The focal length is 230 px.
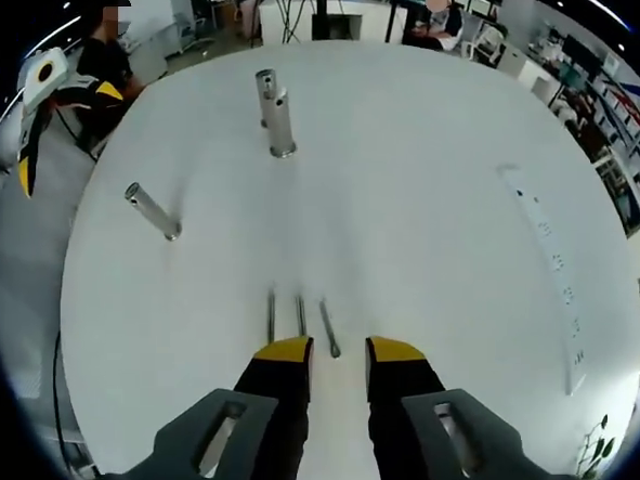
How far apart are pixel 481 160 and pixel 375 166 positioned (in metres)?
0.14

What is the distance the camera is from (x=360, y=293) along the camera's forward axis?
147 mm

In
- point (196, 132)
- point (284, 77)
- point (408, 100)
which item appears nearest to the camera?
point (196, 132)

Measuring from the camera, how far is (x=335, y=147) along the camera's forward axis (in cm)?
20.4

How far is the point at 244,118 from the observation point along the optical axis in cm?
22.9

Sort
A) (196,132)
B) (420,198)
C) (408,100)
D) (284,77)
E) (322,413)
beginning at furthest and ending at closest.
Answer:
(284,77), (408,100), (196,132), (420,198), (322,413)

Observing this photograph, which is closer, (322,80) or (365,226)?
(365,226)

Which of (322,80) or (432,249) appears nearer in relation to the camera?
(432,249)

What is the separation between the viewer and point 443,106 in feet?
0.82

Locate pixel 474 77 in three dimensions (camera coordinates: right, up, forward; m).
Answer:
(0.357, 0.379, 0.338)

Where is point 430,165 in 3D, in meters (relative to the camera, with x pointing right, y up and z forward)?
(0.108, 0.073, 0.197)

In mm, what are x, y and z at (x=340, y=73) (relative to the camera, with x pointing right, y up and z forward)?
(29, 255, 282)

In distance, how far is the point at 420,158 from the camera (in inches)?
7.89

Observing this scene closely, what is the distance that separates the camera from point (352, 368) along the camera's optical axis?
126mm

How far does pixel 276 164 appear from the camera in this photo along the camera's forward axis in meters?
0.20

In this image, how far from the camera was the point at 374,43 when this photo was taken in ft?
1.22

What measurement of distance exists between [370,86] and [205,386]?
37.8 centimetres

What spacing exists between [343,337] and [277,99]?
175 millimetres

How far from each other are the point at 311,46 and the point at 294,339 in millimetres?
516

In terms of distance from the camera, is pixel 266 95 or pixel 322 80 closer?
pixel 266 95

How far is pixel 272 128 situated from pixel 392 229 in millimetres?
129

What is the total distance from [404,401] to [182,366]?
0.15 m

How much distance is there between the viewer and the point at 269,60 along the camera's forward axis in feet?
1.04
